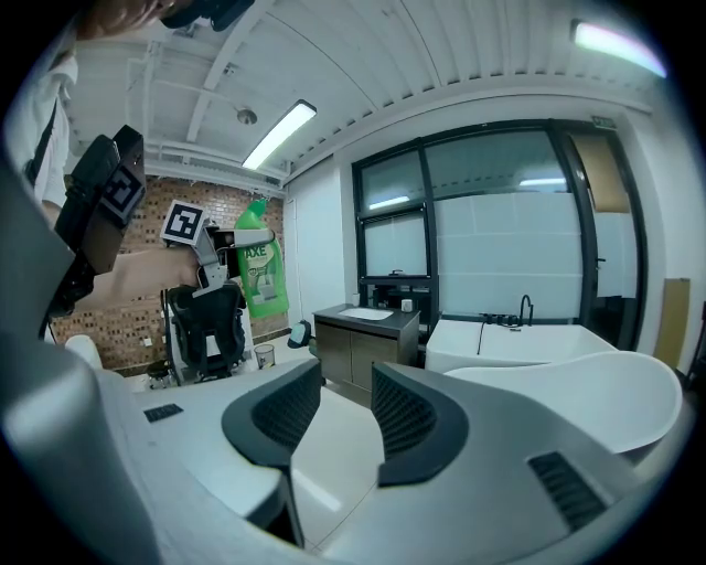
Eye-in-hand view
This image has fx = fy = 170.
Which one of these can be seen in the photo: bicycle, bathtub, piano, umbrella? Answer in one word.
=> Bathtub
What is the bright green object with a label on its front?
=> A bottle of AXE cleaner
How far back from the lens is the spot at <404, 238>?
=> 1.79 m
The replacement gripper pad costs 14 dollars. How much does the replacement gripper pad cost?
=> 14 dollars
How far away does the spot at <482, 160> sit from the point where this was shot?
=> 1.21 m
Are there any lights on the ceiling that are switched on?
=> Yes, there are.
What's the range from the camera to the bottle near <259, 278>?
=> 0.29 m
